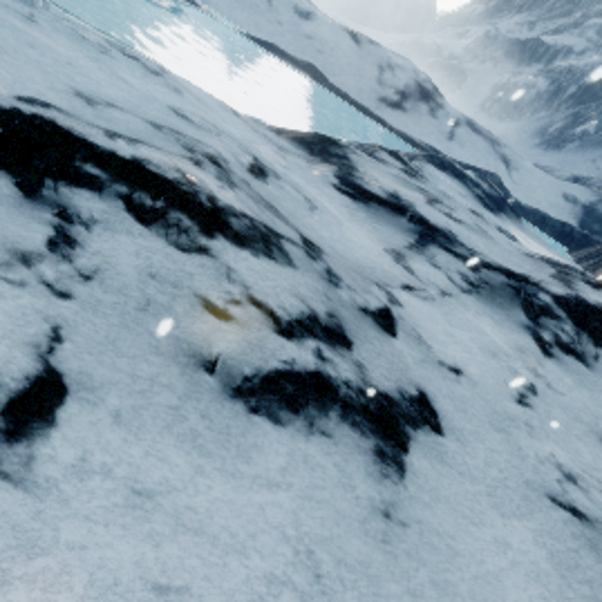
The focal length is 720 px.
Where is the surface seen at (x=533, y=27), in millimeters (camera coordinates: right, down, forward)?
(24063, -28729, 94086)

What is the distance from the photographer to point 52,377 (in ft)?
11.8

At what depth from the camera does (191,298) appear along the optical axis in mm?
5218

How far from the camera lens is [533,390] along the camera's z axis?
935cm

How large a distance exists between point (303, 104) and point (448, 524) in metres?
25.3

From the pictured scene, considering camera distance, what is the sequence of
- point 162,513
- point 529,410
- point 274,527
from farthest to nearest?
point 529,410, point 274,527, point 162,513

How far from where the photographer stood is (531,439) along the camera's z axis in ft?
25.7

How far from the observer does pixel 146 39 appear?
20689 millimetres

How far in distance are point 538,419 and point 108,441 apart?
20.4ft

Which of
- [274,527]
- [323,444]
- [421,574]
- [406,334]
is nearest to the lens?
[274,527]

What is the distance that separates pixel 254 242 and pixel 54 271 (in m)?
2.52

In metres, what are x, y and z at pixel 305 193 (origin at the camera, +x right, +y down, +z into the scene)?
(-0.04, -1.54, 11.67)

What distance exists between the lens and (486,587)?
4.88 metres

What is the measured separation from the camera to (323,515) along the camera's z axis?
4.26 metres

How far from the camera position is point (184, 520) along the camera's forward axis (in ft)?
11.1

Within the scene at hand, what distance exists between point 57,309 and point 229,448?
131 cm

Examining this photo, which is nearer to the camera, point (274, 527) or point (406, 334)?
point (274, 527)

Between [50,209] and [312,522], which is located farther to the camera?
[50,209]

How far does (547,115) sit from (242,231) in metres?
67.6

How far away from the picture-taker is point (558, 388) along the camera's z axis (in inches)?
397

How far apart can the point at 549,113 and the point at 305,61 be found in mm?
37739

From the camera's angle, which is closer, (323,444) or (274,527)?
(274,527)

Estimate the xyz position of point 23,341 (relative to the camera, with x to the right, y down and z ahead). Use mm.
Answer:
(-1483, 205, 3659)
